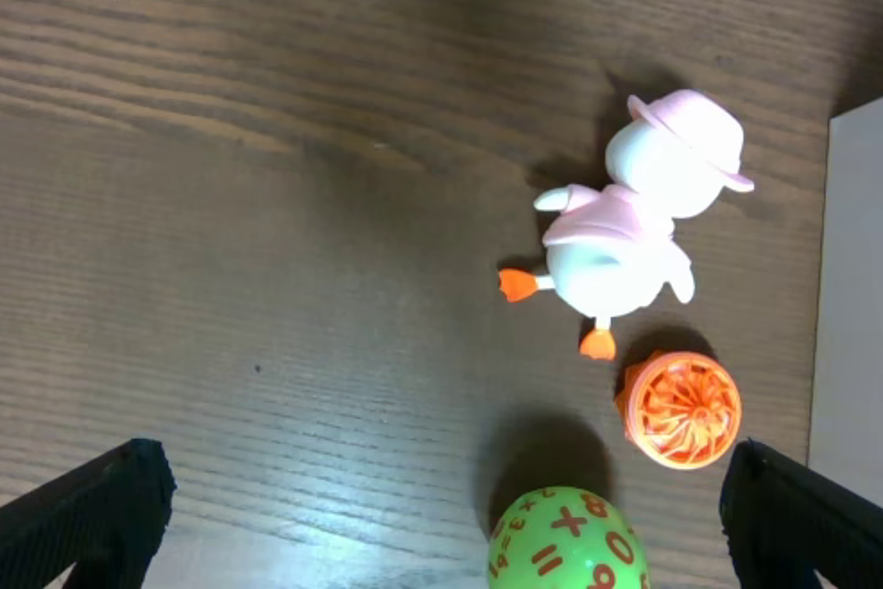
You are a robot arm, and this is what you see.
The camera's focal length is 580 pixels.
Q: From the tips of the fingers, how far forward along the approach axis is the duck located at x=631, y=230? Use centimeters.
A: 15.0 cm
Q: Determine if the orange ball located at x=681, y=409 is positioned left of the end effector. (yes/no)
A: No
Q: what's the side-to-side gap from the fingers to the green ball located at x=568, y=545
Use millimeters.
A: 51 mm right
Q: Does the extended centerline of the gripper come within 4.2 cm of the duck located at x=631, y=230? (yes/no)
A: No
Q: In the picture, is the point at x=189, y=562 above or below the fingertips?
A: Below
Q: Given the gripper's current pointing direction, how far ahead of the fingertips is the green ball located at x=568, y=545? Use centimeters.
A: 7.9 cm
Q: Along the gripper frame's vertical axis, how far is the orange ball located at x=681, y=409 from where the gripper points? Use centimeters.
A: 9.7 cm down
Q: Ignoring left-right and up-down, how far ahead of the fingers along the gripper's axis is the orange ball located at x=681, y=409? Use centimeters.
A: 13.2 cm
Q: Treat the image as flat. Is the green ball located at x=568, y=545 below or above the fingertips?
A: Below
